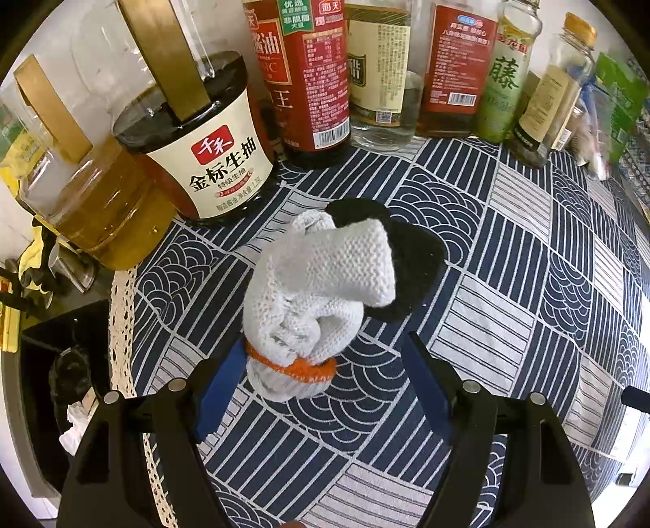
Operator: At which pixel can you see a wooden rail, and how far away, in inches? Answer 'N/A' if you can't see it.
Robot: N/A
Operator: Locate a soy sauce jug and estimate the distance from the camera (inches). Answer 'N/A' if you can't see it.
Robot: (x=211, y=154), 5.1 in
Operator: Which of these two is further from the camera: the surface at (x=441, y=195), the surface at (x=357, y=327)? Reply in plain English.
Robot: It's the surface at (x=441, y=195).
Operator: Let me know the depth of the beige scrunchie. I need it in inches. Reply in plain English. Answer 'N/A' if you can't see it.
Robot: N/A
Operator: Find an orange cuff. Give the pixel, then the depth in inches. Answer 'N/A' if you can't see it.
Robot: (x=306, y=370), 4.2 in
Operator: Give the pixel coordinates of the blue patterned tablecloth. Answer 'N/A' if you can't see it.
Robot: (x=508, y=284)
